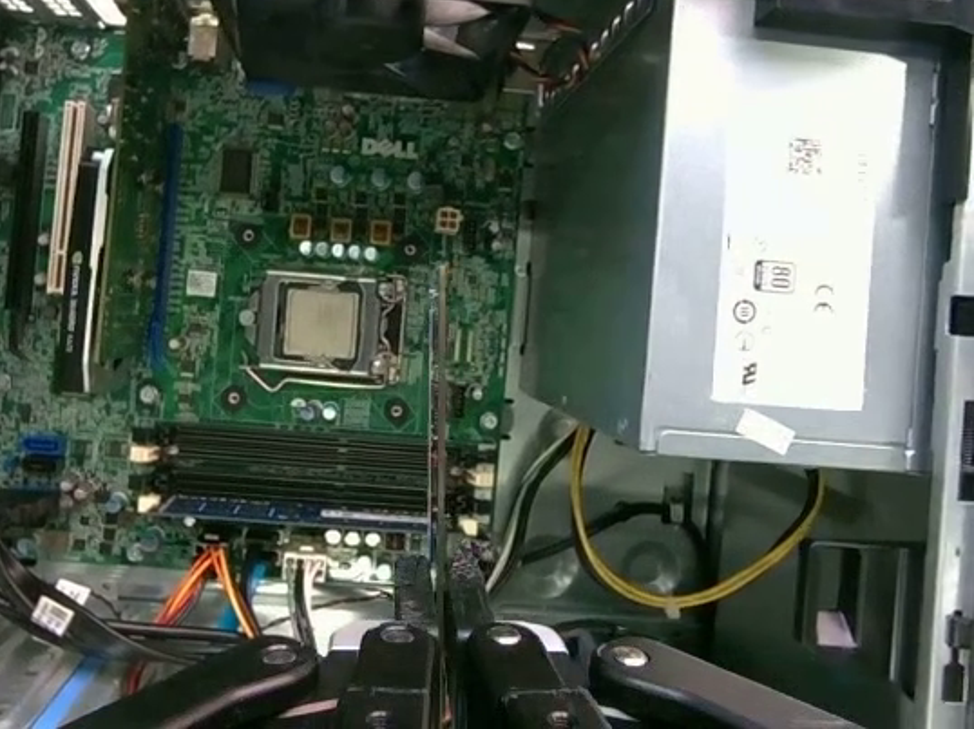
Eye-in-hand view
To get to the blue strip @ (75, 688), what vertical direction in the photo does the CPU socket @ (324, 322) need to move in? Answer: down
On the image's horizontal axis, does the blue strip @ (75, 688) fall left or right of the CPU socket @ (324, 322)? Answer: left
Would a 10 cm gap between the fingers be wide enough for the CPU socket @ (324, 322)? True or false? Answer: True.
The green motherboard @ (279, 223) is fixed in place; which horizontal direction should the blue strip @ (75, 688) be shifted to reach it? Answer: right
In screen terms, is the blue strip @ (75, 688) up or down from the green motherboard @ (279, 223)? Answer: down
